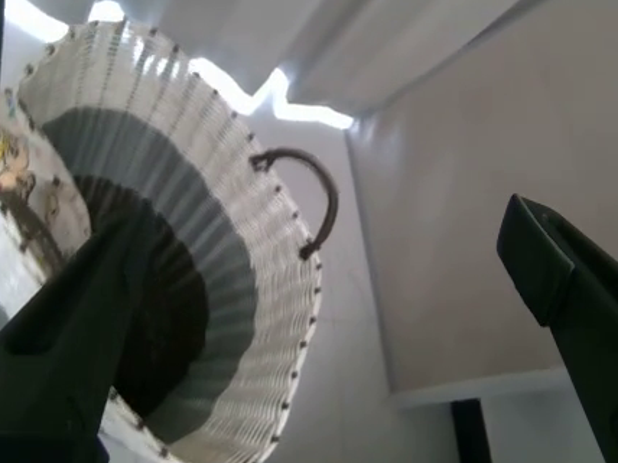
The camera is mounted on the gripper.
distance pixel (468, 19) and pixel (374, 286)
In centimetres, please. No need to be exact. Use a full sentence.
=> The direct distance between pixel (468, 19) and pixel (374, 286) works out to 67 cm.
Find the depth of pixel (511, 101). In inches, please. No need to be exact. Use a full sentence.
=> From where the picture was taken, pixel (511, 101) is about 40 in away.
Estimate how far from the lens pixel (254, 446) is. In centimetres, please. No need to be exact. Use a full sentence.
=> The estimated depth of pixel (254, 446) from the camera is 46 cm.
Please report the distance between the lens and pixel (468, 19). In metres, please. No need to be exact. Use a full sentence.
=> Seen from the camera, pixel (468, 19) lies at a depth of 1.04 m.
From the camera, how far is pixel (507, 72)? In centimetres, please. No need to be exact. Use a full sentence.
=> The z-distance from the camera to pixel (507, 72) is 103 cm.
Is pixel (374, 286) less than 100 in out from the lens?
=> Yes.
